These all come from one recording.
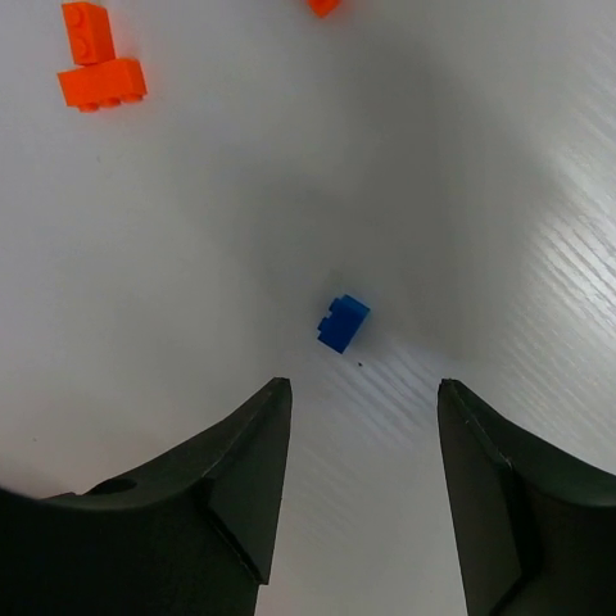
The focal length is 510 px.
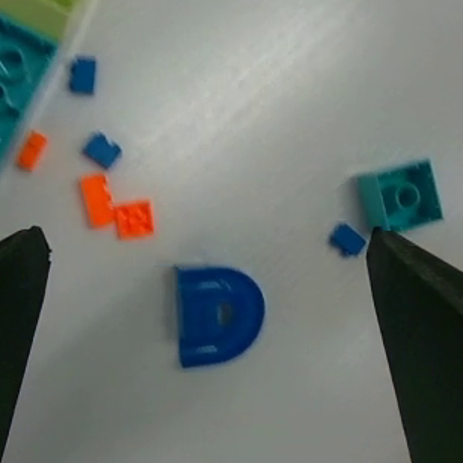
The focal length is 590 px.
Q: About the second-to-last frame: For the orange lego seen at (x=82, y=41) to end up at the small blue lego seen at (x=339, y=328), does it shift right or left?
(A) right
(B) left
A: A
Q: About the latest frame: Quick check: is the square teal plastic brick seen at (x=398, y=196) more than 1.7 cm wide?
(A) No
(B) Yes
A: B
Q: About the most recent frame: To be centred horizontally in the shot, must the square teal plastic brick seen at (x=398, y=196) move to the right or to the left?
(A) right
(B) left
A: B
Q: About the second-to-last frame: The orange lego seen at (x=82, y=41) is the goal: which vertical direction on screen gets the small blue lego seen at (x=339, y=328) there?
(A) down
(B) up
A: B
